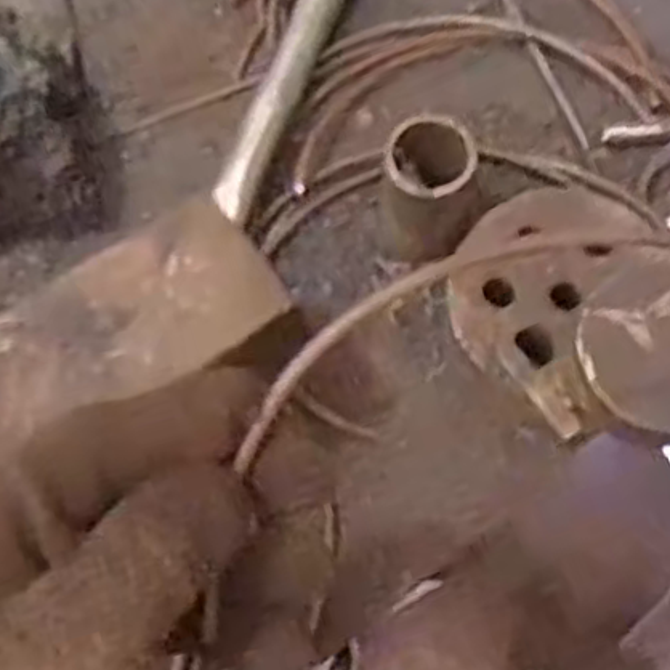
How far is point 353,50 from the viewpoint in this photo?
1.822 feet

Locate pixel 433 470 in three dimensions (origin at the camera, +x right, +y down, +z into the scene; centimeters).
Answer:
(4.6, 6.4, 49.2)

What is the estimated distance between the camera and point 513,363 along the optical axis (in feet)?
1.49

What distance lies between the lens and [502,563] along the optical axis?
1.29m

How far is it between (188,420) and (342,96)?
0.30m

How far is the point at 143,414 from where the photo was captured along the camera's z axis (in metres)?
0.29

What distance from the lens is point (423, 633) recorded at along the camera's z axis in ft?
4.20

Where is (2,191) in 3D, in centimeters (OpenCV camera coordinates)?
(-15.6, -6.8, 49.1)

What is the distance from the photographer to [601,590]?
1265 millimetres

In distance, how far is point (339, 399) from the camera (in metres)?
0.51

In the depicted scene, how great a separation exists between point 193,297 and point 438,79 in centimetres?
23.7

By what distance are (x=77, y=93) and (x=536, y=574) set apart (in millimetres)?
950

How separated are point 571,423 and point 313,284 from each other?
0.15m

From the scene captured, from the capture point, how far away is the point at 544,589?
1279 millimetres

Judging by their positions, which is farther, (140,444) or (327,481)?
(327,481)

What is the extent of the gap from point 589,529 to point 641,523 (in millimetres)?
64

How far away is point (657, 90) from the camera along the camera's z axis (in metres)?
0.54

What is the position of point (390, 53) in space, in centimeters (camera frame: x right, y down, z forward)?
(3.0, -15.2, 55.7)

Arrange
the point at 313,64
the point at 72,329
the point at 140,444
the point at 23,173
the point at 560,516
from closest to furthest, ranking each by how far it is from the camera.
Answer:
the point at 140,444 → the point at 72,329 → the point at 23,173 → the point at 313,64 → the point at 560,516

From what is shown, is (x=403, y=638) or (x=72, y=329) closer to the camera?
(x=72, y=329)

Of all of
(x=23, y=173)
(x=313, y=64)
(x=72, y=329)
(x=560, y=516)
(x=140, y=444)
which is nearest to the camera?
(x=140, y=444)

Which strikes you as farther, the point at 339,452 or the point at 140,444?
the point at 339,452

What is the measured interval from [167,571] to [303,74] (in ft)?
1.11
